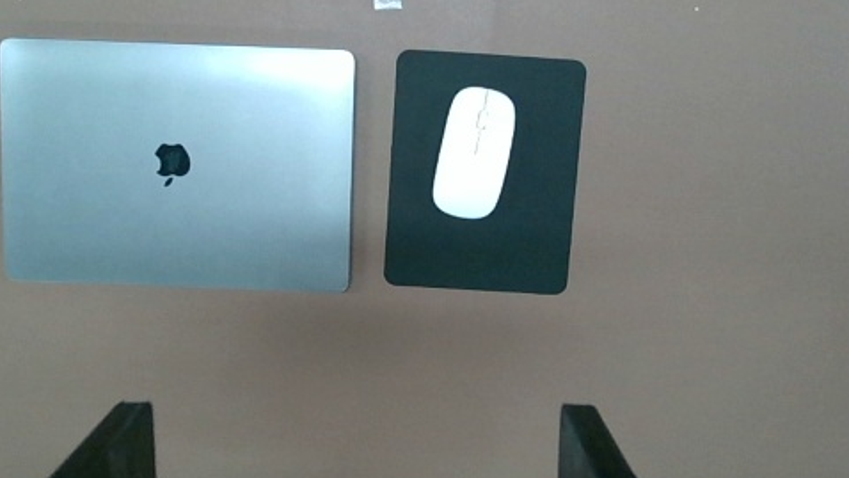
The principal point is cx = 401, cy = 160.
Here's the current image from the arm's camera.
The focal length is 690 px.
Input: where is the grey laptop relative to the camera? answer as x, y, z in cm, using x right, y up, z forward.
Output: -20.4, -0.2, 59.5
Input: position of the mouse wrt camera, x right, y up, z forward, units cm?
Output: 6.6, 1.5, 60.1
